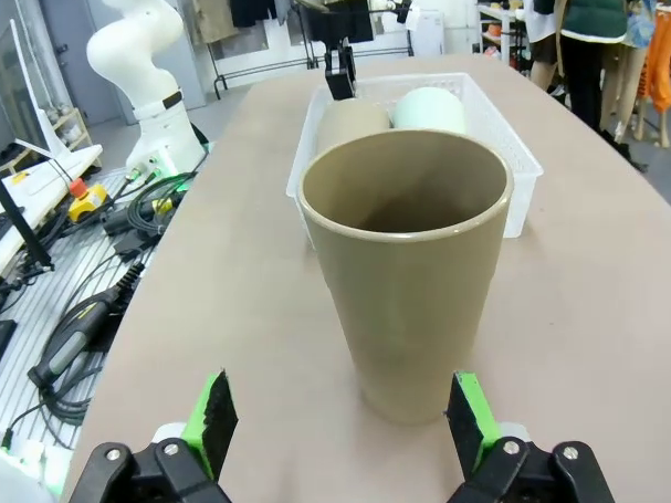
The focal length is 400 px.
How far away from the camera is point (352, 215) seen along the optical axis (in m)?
0.20

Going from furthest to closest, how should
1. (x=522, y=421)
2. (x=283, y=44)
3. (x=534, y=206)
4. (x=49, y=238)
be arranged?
1. (x=283, y=44)
2. (x=49, y=238)
3. (x=534, y=206)
4. (x=522, y=421)

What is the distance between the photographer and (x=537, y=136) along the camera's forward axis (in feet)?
1.63

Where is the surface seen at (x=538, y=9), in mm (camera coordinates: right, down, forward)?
(990, -1191, 1537)

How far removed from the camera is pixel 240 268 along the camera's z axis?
37.5cm

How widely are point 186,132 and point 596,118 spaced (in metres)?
1.81

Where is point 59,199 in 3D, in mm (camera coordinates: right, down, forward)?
(-706, -137, 854)

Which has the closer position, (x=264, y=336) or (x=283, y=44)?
(x=264, y=336)

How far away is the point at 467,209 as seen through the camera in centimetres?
18.9

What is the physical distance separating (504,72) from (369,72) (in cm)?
29.0

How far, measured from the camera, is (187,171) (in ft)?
2.76

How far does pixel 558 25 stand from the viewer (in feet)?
4.59

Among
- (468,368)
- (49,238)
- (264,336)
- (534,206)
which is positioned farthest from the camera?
(49,238)

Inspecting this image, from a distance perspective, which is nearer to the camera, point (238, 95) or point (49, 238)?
point (49, 238)

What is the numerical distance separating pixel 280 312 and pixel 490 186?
0.21m

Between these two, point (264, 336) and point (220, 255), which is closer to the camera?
point (264, 336)

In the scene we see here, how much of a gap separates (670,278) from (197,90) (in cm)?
379.4

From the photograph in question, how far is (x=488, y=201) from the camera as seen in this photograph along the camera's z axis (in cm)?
17.2

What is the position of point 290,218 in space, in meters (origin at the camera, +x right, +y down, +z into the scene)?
(-0.048, -0.035, 0.427)

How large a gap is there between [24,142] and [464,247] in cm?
131.6

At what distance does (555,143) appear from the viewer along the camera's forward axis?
0.48 metres

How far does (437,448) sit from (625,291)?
212mm

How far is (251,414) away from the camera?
10.08 inches
